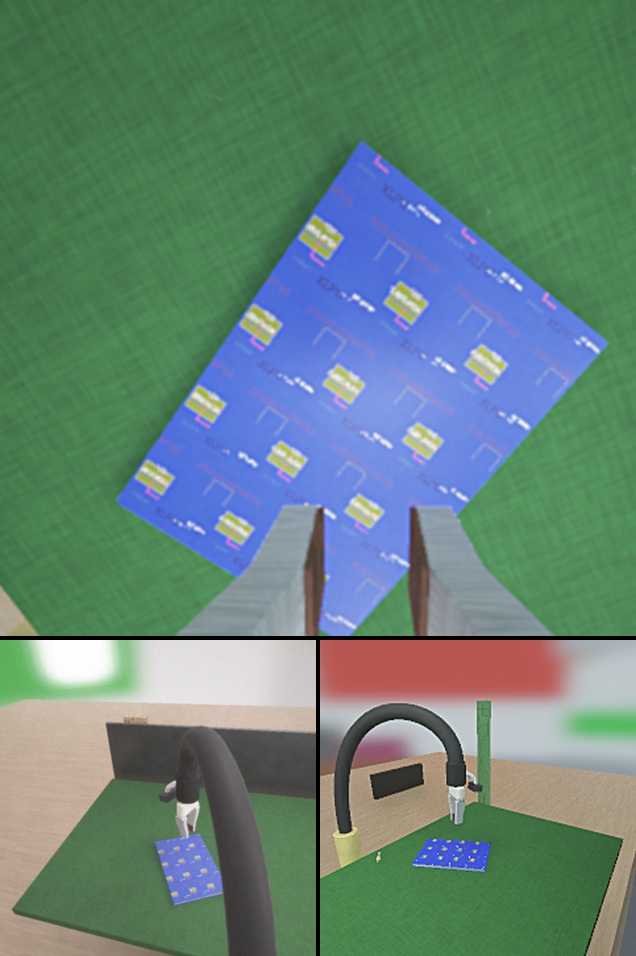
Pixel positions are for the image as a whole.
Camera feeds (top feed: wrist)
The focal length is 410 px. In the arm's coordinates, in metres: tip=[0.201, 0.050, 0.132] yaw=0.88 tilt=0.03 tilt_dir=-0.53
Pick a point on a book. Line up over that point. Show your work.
Book: at (363, 389)
Going straight down, the gripper lands at: (366, 404)
Offset right in the image: about -0.002 m
Offset up in the image: about 0.009 m
Image right, in the arm's axes = (cos(yaw), sin(yaw)) = (cos(0.88), sin(0.88)) = (0.637, 0.771)
Image up, in the arm's axes = (-sin(yaw), cos(yaw)) = (-0.771, 0.637)
Move = offset right * image right + offset up * image up = -0.002 * (0.637, 0.771) + 0.009 * (-0.771, 0.637) = (-0.008, 0.004) m
New position = tip + move = (0.201, 0.050) + (-0.008, 0.004) = (0.193, 0.054) m
Distance to move = sqrt((-0.008)^2 + 0.004^2) = 0.009 m
Lined up to begin with (within 0.02 m)? 0.009 < 0.02, so yes
